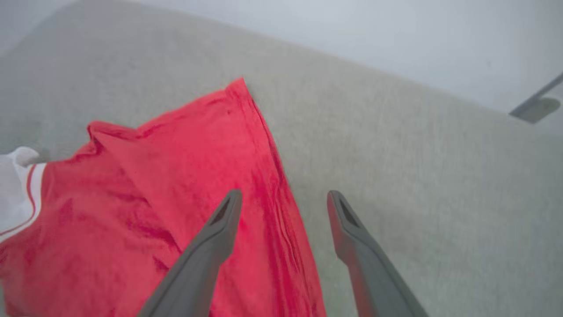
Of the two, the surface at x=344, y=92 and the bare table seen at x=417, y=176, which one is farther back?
The surface at x=344, y=92
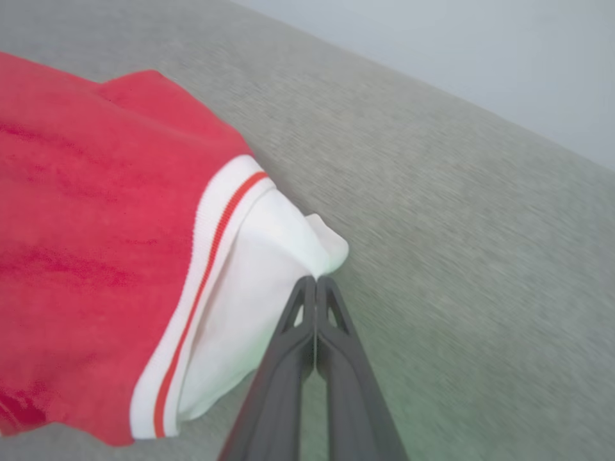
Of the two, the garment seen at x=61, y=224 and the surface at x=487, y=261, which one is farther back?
The surface at x=487, y=261
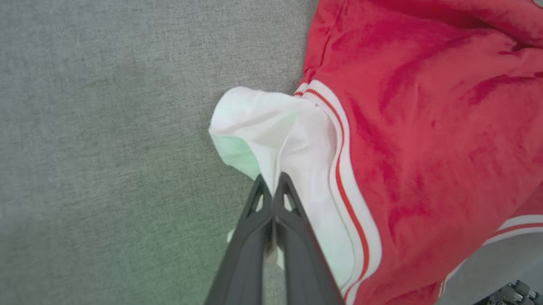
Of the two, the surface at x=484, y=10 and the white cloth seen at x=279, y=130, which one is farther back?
The surface at x=484, y=10
